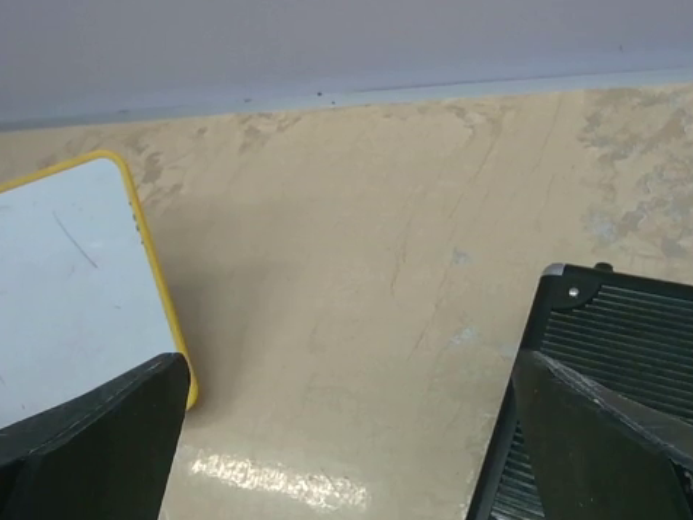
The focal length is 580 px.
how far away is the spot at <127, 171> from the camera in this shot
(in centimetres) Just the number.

43.4

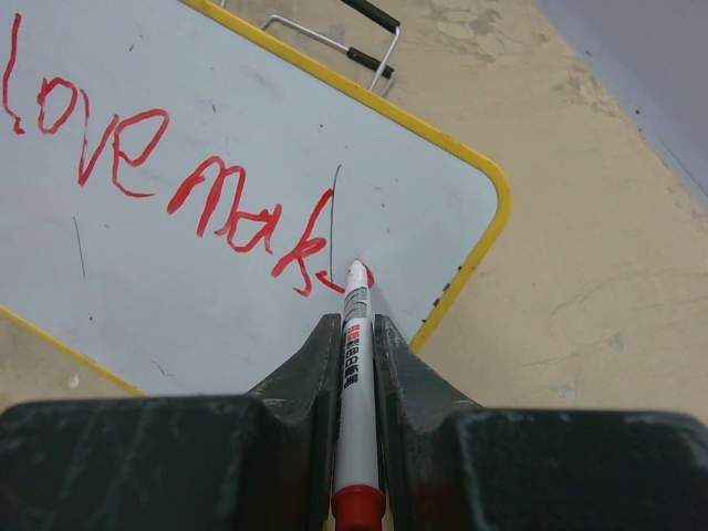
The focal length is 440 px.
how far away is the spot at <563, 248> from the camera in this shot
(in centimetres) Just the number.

41.2

